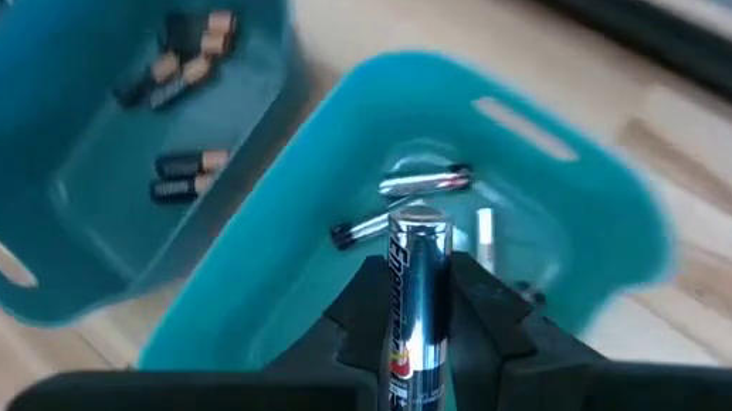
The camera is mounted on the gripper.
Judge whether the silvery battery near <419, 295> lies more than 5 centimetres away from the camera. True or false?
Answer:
true
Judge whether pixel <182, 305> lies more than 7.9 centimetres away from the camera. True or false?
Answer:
true
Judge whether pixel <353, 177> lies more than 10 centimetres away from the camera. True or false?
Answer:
true
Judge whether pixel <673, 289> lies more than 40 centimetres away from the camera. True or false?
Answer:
false
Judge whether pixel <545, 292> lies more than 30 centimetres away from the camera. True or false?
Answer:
false
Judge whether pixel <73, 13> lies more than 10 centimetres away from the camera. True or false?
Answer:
true
